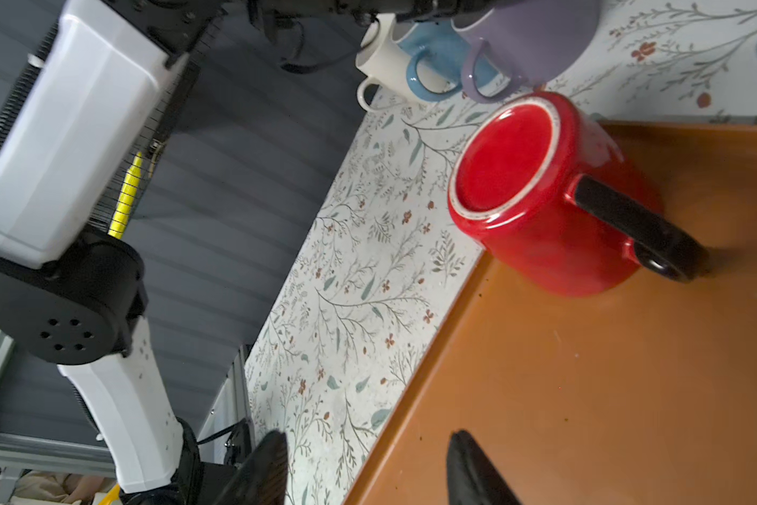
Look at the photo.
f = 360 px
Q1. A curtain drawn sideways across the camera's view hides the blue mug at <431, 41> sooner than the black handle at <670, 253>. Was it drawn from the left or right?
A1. Left.

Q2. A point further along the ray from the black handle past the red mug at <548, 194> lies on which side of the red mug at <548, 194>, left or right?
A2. Left.

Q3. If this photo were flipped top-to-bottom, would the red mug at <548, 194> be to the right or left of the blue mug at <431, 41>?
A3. Right.

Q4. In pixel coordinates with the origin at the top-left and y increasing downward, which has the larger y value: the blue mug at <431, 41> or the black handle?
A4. The black handle.

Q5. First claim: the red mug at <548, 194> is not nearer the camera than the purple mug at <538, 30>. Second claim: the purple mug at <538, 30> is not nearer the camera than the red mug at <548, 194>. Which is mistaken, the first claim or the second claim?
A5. The first claim.

